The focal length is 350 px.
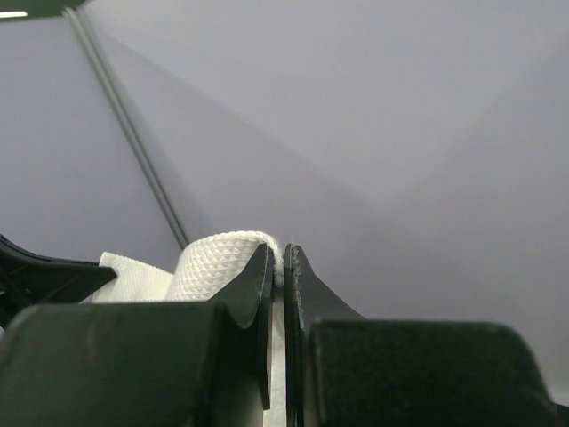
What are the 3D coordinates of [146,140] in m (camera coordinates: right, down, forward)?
(-0.372, -0.192, 0.925)

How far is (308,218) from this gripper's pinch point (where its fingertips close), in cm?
60.7

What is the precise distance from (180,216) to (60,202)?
1.007 ft

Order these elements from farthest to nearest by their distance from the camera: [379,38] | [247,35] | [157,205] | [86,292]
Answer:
[157,205]
[247,35]
[379,38]
[86,292]

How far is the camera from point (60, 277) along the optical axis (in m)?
0.356

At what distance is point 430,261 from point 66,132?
0.850 m

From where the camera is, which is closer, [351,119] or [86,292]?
[86,292]

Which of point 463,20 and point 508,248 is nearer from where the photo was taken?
point 463,20

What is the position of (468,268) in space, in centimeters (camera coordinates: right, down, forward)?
(32.1, 9.7, 60.9)

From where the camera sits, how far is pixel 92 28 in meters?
0.831

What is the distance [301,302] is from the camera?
8.7cm

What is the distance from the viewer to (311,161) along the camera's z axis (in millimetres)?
681

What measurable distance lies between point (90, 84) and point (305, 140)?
1.907ft

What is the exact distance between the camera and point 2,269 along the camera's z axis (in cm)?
32.4

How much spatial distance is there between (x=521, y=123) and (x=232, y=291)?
1.693 feet

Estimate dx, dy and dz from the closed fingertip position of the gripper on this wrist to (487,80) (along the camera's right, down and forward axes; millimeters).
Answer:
(274, -196, 314)

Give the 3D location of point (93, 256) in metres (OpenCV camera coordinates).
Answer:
(-0.478, 0.108, 0.861)

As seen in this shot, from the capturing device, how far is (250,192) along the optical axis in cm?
81.3

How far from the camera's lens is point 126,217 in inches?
36.39

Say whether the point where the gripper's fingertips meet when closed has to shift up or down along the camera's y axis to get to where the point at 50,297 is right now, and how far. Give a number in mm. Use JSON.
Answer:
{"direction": "down", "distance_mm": 68}

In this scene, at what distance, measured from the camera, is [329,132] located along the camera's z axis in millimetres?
628

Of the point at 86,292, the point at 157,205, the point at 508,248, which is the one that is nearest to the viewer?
the point at 86,292

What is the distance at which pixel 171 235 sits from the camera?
3.389ft

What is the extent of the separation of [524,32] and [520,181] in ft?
0.643

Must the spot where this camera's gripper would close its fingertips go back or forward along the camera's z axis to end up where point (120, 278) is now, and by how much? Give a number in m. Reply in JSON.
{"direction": "forward", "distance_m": 0.239}
